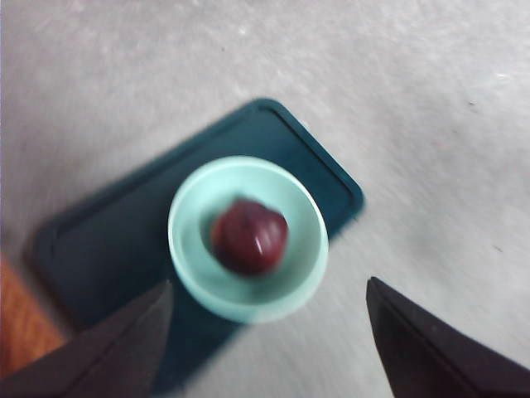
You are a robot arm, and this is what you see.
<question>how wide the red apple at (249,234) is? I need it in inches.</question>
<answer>2.3</answer>
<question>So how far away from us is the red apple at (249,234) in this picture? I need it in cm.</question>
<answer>28.2</answer>
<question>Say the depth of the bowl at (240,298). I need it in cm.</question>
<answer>30.0</answer>
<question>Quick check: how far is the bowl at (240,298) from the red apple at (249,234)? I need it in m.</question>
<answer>0.057</answer>
